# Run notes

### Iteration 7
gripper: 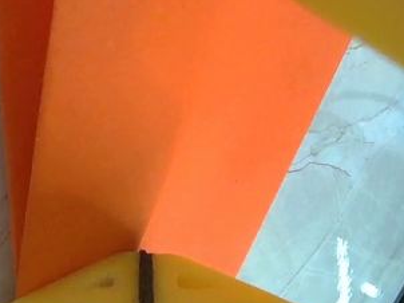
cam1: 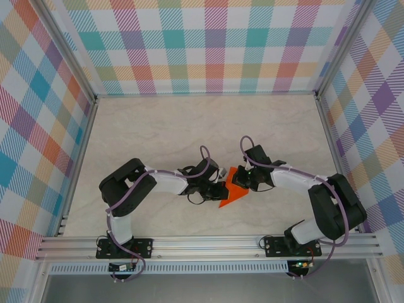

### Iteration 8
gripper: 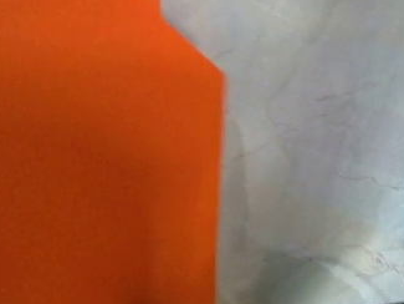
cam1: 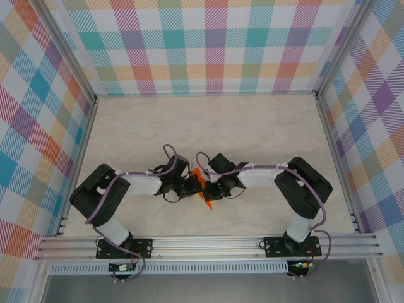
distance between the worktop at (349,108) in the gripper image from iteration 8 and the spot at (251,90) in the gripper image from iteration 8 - 5 centimetres
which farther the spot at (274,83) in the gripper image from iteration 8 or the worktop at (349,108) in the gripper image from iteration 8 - the worktop at (349,108) in the gripper image from iteration 8
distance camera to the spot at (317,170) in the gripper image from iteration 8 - 13 centimetres
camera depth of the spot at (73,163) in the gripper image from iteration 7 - 8 centimetres
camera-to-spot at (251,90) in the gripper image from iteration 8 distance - 10 centimetres
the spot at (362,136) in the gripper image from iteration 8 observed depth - 15 centimetres
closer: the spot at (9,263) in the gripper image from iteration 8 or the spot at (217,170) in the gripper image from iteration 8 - the spot at (9,263) in the gripper image from iteration 8
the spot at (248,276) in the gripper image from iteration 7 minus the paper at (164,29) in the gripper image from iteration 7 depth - 6 centimetres
